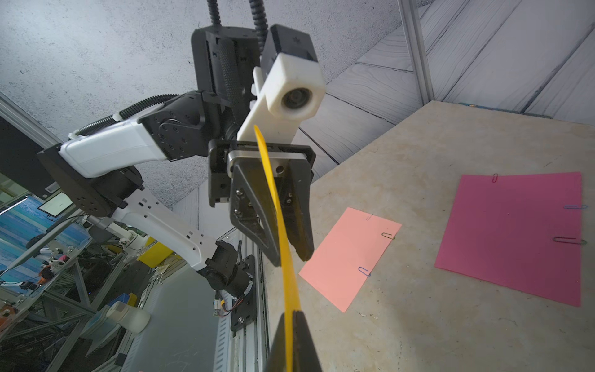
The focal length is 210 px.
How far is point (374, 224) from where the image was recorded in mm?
462

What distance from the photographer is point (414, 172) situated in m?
0.500

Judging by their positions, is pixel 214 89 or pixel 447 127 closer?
pixel 214 89

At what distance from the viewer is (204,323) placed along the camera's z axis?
54.3 centimetres

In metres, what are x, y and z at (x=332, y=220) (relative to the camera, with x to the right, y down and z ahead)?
(0.101, 0.055, 0.542)

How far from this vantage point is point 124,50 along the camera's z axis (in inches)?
19.48

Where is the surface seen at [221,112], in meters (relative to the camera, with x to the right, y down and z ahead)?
(-0.078, -0.085, 0.224)

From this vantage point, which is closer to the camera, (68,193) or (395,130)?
(68,193)

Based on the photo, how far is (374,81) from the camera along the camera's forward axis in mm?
632

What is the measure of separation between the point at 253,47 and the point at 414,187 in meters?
0.436

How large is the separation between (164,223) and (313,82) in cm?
41.0

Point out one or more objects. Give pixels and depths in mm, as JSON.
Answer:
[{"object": "red paperclip", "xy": [494, 177], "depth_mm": 387}, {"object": "blue paperclip", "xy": [364, 271], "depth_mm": 403}]

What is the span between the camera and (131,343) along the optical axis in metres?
0.659

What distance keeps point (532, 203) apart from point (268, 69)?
0.445 metres

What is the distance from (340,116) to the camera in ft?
2.164

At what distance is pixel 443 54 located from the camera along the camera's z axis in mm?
564

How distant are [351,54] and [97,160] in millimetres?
632

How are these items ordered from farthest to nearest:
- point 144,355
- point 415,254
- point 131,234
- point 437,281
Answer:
point 131,234 → point 144,355 → point 415,254 → point 437,281
